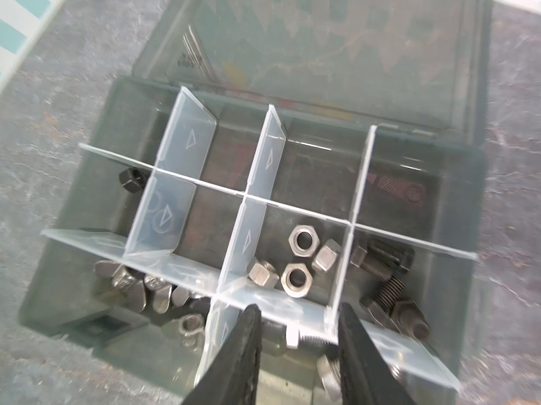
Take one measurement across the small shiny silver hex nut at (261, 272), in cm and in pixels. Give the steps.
Real size ≈ 2.3 cm
Edges: (250, 269), (278, 278)
Size in the image = sqrt((278 - 250)^2 + (278 - 269)^2) = 29 px
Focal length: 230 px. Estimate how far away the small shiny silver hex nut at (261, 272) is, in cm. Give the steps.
Distance = focal length * real size / size in the image = 230 * 2.3 / 29 = 18.2 cm
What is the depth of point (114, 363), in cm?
15.9
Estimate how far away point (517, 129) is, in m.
0.20
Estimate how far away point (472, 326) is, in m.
0.18
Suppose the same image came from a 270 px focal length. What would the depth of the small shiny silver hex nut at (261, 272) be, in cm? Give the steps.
Distance = focal length * real size / size in the image = 270 * 2.3 / 29 = 21.4 cm
